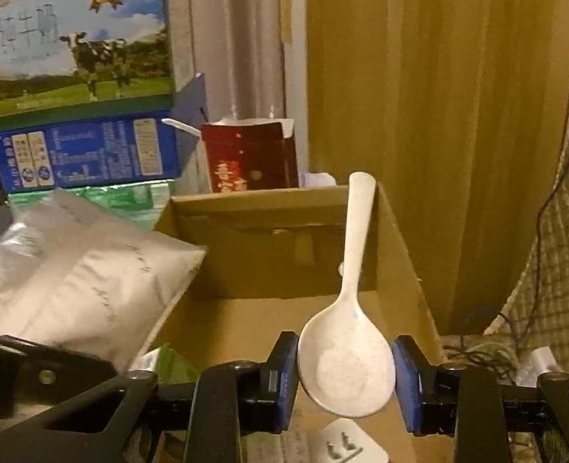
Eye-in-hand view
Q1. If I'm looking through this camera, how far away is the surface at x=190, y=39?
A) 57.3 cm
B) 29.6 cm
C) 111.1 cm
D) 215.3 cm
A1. A

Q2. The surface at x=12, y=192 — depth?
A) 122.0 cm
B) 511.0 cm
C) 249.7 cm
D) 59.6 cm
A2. D

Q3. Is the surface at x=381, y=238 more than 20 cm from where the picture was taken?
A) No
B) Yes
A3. B

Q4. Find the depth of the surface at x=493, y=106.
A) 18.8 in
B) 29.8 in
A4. B

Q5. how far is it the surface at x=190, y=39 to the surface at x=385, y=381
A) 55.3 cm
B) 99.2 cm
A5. A

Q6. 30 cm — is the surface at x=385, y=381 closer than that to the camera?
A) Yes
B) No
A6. A

